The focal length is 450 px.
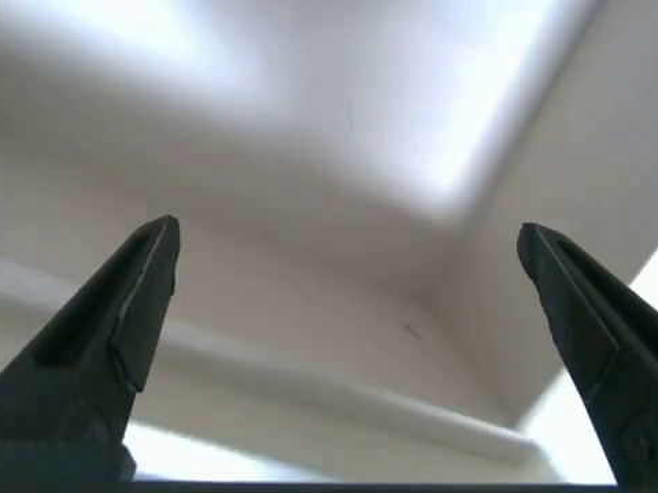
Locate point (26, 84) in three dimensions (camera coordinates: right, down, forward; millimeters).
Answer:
(-170, -91, 245)

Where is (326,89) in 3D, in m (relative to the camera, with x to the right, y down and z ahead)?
(-0.001, -0.097, 0.274)

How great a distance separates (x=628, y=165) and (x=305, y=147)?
0.573ft

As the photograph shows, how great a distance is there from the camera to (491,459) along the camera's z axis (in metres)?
0.221

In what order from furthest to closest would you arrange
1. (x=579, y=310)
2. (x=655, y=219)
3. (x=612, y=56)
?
(x=612, y=56) → (x=655, y=219) → (x=579, y=310)

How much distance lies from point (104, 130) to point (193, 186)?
0.196ft

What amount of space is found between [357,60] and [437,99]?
5.9cm

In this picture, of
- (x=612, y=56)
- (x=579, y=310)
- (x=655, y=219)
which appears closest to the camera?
(x=579, y=310)

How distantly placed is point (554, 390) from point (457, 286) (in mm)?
103

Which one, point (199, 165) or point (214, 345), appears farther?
point (199, 165)

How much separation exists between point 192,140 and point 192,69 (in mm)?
41

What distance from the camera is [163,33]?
248mm

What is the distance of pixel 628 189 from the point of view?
0.694 ft

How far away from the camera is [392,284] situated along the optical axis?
0.324m

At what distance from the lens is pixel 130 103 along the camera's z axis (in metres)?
0.257

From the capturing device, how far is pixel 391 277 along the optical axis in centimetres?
32.3

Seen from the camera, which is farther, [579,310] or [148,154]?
[148,154]

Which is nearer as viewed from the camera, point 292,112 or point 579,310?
point 579,310

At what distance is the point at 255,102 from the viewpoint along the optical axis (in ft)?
0.882

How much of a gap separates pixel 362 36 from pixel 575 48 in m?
0.137

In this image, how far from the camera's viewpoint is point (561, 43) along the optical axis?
290 mm

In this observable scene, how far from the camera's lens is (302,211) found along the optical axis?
29.6 cm

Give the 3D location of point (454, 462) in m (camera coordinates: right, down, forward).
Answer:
(0.059, 0.102, 0.212)
